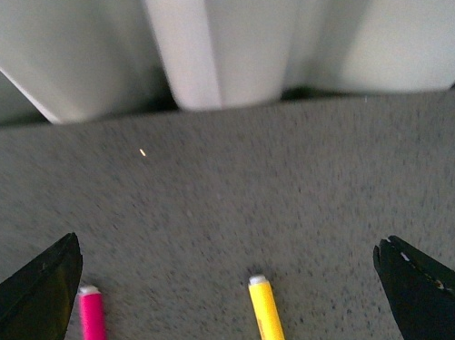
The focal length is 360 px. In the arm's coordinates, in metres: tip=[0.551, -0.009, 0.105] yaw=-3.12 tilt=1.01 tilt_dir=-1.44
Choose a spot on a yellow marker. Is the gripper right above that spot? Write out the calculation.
Yellow marker: at (269, 329)
Spot straight below the gripper: (245, 312)
Error right in the image ~ 0.016 m
Error up in the image ~ -0.012 m
Image right, in the arm's axes = (cos(yaw), sin(yaw)) = (cos(-3.12), sin(-3.12)) = (-1.000, -0.022)
Image up, in the arm's axes = (-sin(yaw), cos(yaw)) = (0.022, -1.000)
Move = error right * image right + error up * image up = 0.016 * (-1.000, -0.022) + (-0.012) * (0.022, -1.000) = (-0.016, 0.012) m
Goal = tip + move = (0.551, -0.009) + (-0.016, 0.012) = (0.535, 0.003) m
Length of the move = sqrt((-0.016)**2 + 0.012**2) = 0.02000 m
Lined up (within 0.02 m)? 0.02000 >= 0.02, so no
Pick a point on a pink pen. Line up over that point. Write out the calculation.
Pink pen: at (94, 333)
Spot straight below the gripper: (245, 312)
Error right in the image ~ -0.111 m
Error up in the image ~ -0.015 m
Image right, in the arm's axes = (cos(yaw), sin(yaw)) = (cos(-3.12), sin(-3.12)) = (-1.000, -0.022)
Image up, in the arm's axes = (-sin(yaw), cos(yaw)) = (0.022, -1.000)
Move = error right * image right + error up * image up = -0.111 * (-1.000, -0.022) + (-0.015) * (0.022, -1.000) = (0.111, 0.017) m
Goal = tip + move = (0.551, -0.009) + (0.111, 0.017) = (0.662, 0.008) m
Length of the move = sqrt(0.111**2 + 0.017**2) = 0.112 m
Lined up to begin with (within 0.02 m)? 0.112 >= 0.02, so no
